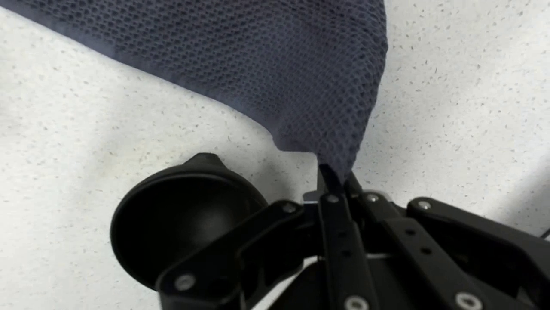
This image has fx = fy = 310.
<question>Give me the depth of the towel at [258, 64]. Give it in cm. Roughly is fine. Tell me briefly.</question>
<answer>Maybe 23 centimetres.</answer>
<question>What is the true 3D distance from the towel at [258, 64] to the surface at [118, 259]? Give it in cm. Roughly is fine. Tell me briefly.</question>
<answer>Just about 18 centimetres.</answer>
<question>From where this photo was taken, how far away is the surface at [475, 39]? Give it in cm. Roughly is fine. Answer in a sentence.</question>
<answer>It's about 25 centimetres away.</answer>
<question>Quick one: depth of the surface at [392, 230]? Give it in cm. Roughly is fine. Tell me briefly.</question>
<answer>Roughly 10 centimetres from the viewpoint.</answer>
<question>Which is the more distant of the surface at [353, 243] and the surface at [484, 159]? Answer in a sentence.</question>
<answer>That's the surface at [484, 159].</answer>
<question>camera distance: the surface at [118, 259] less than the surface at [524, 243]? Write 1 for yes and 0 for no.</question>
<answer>0</answer>
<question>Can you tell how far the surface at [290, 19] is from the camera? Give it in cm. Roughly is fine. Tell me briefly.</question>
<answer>Around 22 centimetres.</answer>
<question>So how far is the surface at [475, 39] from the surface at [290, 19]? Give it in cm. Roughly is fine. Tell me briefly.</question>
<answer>~15 centimetres</answer>
